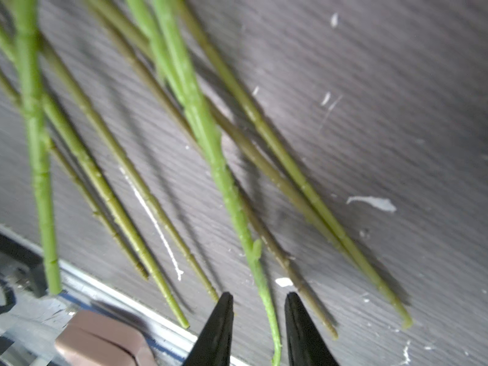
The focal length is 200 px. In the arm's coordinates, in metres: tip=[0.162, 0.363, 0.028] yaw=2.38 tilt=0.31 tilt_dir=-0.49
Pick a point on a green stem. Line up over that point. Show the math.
Green stem: at (32, 94)
Going straight down, the gripper lands at: (264, 280)
Error right in the picture ≈ -0.074 m
Error up in the picture ≈ 0.082 m
Picture right, in the arm's axes = (cos(yaw), sin(yaw)) = (cos(2.38), sin(2.38)) = (-0.724, 0.690)
Picture up, in the arm's axes = (-sin(yaw), cos(yaw)) = (-0.690, -0.724)
Move = error right × picture right + error up × picture up = -0.074 × (-0.724, 0.690) + 0.082 × (-0.690, -0.724) = (-0.003, -0.110) m
New position = tip + move = (0.162, 0.363) + (-0.003, -0.110) = (0.159, 0.253) m
Length of the move = √((-0.003)² + (-0.110)²) = 0.110 m
Lined up already (within 0.02 m)? 0.110 ≥ 0.02, so no
